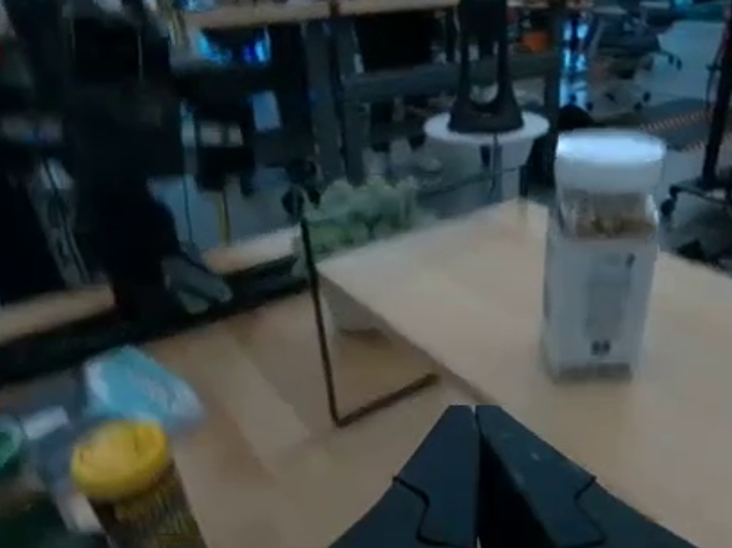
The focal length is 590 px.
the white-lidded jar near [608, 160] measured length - 0.111 meters.
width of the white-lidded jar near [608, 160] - 0.046 meters.
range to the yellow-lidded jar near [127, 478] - 0.303 meters.
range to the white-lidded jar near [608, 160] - 0.237 meters.
